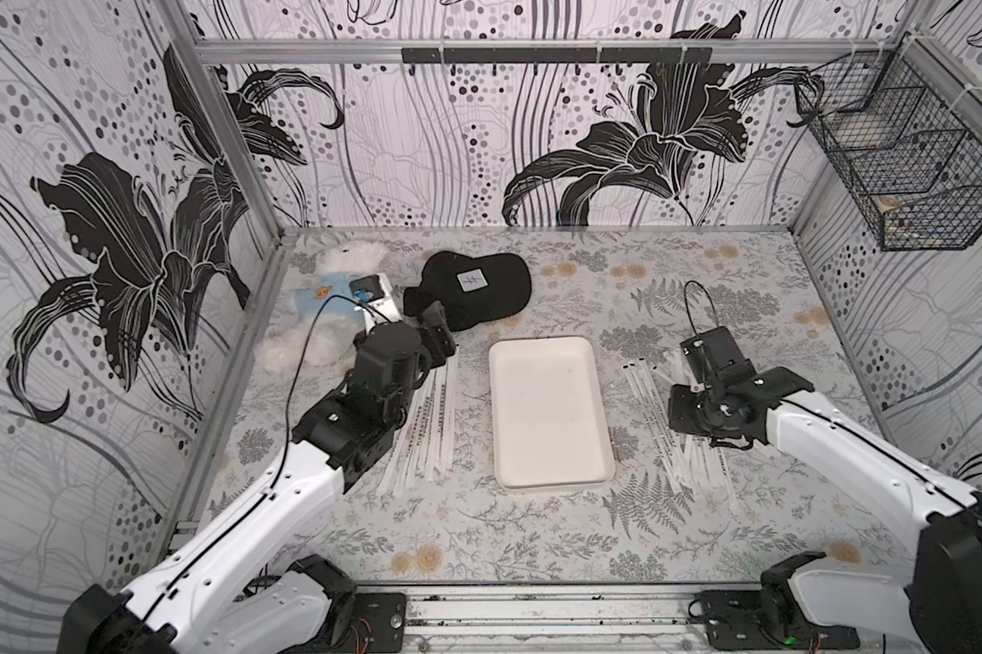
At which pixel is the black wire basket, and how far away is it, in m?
(912, 151), 0.906 m
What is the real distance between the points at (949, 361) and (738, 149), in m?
0.524
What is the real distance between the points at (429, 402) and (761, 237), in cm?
80.8
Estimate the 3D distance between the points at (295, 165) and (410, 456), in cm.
64.0
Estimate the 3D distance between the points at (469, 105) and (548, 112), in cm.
15.2
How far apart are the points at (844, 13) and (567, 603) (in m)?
1.027
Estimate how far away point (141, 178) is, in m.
0.834
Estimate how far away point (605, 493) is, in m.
0.869
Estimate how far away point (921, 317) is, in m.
0.913
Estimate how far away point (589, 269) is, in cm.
117.3
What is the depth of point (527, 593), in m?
0.784
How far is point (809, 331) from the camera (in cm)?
106.7
